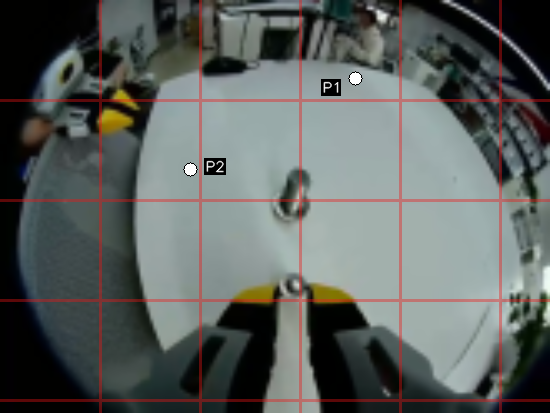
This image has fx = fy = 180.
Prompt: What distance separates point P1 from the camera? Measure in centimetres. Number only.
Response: 39.3

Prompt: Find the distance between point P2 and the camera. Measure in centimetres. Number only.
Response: 20.8

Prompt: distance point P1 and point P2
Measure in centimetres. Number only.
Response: 48.2

